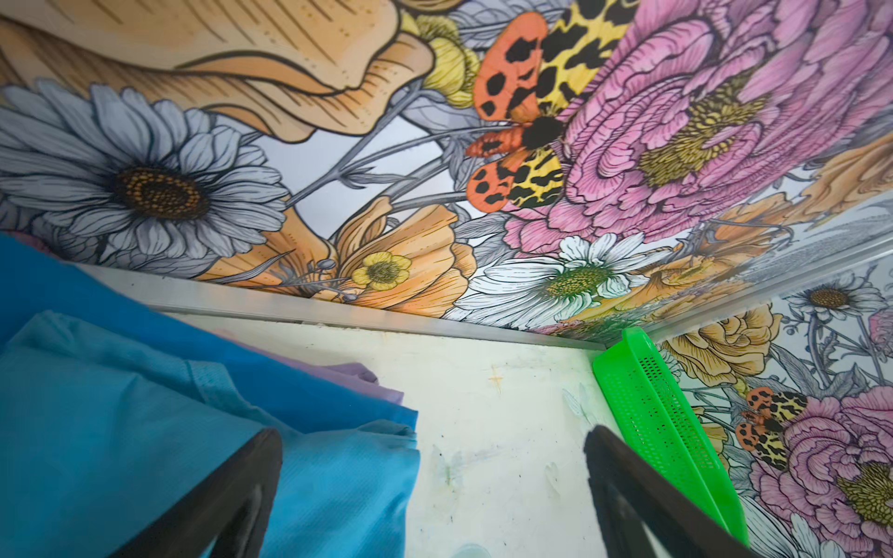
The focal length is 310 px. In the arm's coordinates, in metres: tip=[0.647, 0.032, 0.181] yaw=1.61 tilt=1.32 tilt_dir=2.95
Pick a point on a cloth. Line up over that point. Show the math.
Cloth: at (349, 471)
Going straight down, the gripper lands at: (302, 498)
Error right in the image ≈ 0.018 m
Error up in the image ≈ 0.012 m
Image right, in the arm's axes = (cos(yaw), sin(yaw)) = (cos(1.61), sin(1.61)) = (-0.039, 0.999)
Image up, in the arm's axes = (-sin(yaw), cos(yaw)) = (-0.999, -0.039)
Move = error right * image right + error up * image up = 0.018 * (-0.039, 0.999) + 0.012 * (-0.999, -0.039) = (-0.013, 0.018) m
New position = tip + move = (0.647, 0.032) + (-0.013, 0.018) = (0.634, 0.050) m
Distance to move = sqrt((-0.013)^2 + 0.018^2) = 0.022 m
Lined up before moving (within 0.02 m)? 0.022 >= 0.02, so no
